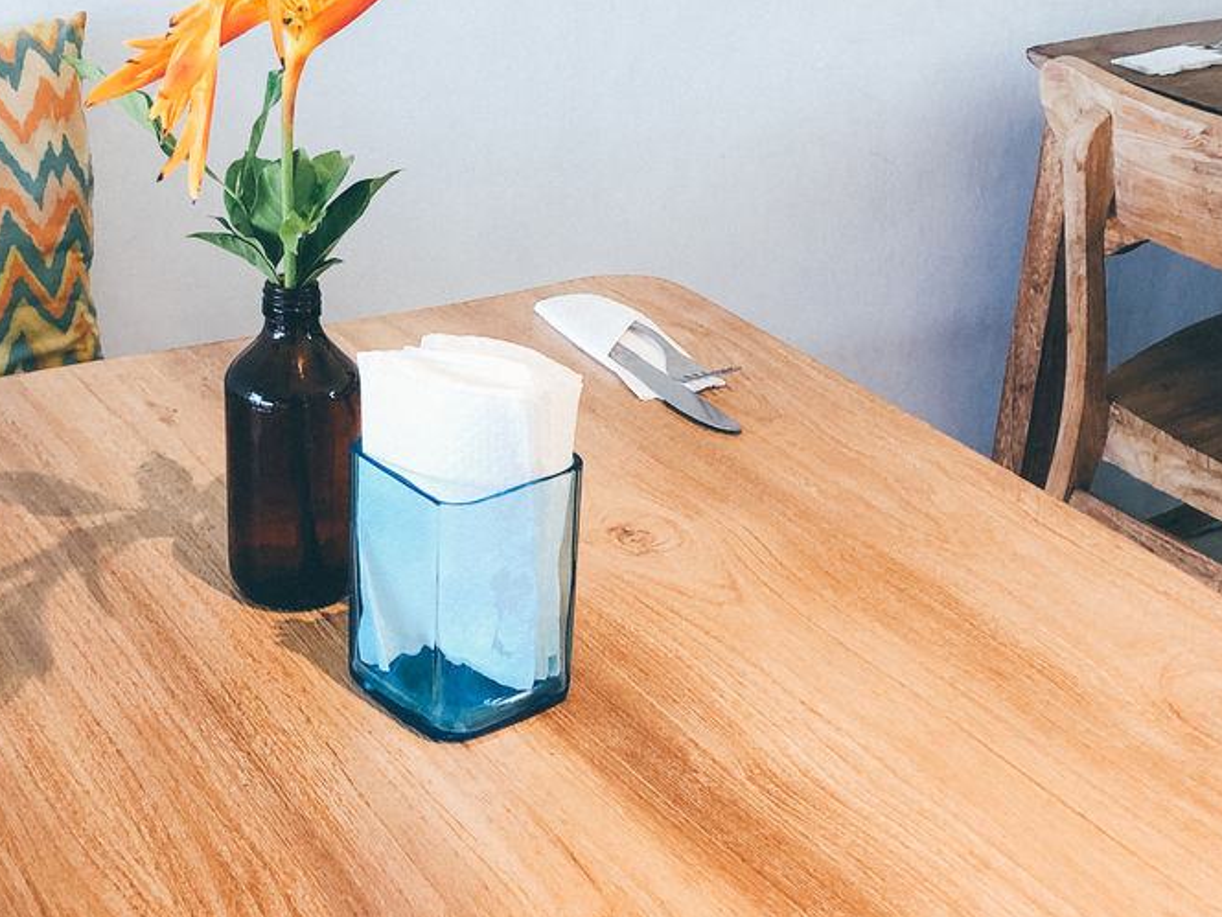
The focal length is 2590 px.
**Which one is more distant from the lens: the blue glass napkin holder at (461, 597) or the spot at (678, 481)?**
spot at (678, 481)

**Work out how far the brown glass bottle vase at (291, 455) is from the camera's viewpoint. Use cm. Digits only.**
108.2

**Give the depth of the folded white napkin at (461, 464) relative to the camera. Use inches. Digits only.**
39.1

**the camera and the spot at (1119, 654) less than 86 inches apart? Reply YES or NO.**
YES

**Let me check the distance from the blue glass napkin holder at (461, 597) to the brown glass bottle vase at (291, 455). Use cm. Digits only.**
11.9

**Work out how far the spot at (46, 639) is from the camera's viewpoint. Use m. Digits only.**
1.085

